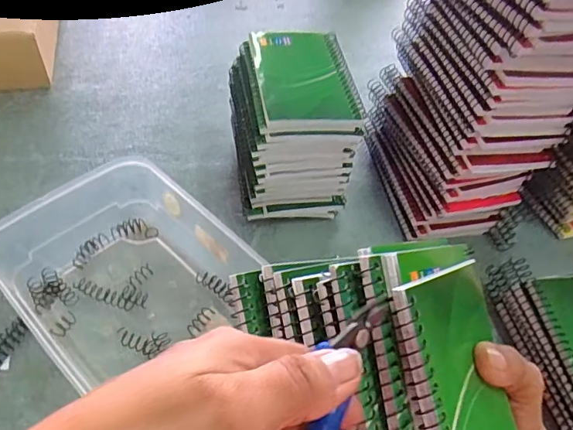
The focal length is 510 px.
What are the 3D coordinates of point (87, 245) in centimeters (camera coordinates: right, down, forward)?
(-18.6, 2.9, 47.2)

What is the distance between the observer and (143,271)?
0.459 metres

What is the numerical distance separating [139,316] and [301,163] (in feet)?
0.633

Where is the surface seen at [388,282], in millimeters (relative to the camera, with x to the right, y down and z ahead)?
(47, 31, 234)

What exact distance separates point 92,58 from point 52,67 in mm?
53

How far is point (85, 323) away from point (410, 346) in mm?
302

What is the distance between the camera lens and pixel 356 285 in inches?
9.35

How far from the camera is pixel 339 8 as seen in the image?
2.854 feet

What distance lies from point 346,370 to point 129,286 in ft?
1.039

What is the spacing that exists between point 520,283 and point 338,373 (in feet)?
1.056

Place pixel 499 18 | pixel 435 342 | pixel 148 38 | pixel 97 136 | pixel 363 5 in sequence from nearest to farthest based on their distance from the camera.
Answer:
pixel 435 342, pixel 499 18, pixel 97 136, pixel 148 38, pixel 363 5

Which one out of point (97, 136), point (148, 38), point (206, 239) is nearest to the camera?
point (206, 239)

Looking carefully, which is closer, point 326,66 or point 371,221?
point 326,66

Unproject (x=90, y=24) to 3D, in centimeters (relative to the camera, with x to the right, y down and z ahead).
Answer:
(-29.3, -28.6, 75.8)

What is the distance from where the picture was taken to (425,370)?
0.218m

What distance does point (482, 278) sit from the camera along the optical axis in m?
0.476

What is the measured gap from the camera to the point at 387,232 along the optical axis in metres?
0.515

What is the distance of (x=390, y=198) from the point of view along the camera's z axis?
542 mm

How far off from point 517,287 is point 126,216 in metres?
0.364

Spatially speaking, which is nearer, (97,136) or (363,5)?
(97,136)

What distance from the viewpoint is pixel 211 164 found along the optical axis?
56.6cm

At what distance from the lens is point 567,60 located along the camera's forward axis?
38.4cm

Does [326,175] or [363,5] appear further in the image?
[363,5]
